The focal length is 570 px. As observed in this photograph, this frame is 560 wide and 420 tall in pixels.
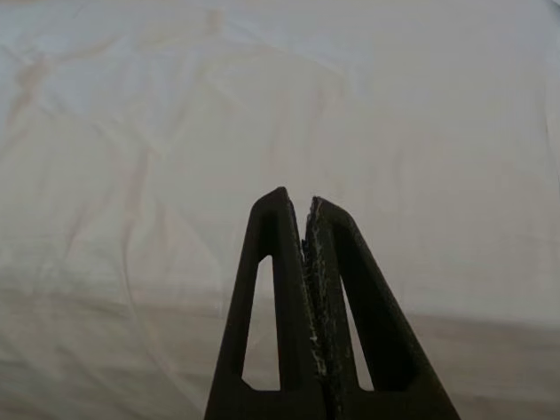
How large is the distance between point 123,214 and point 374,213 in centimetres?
16.8

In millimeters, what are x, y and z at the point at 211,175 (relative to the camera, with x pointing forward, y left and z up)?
(409, 50, 24)

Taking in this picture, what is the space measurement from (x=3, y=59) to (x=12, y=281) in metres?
0.286

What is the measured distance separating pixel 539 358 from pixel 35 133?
15.47 inches

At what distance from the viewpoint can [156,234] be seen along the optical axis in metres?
0.377

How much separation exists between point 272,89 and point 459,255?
22.2 cm

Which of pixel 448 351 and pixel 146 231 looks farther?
pixel 146 231

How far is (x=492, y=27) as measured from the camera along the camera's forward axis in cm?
56.8

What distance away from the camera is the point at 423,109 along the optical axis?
0.459 m

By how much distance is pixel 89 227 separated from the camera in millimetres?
382

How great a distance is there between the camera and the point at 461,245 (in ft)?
1.183

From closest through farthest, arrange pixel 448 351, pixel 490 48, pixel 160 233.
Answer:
pixel 448 351 → pixel 160 233 → pixel 490 48

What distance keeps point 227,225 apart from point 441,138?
0.565ft

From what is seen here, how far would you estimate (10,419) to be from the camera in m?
0.427

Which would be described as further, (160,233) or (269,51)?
(269,51)

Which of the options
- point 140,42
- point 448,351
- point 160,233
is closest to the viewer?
point 448,351

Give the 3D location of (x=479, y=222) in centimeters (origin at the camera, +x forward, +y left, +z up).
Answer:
(37.0, -12.6, -0.8)

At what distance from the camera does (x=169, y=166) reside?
0.418 metres

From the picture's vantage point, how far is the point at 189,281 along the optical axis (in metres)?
0.360

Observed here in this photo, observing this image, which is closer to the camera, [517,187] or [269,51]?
[517,187]

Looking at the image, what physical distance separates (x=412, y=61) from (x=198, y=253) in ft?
0.916

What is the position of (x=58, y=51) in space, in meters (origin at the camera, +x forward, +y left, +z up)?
(0.567, 0.220, 0.156)

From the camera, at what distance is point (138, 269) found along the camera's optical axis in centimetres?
36.6
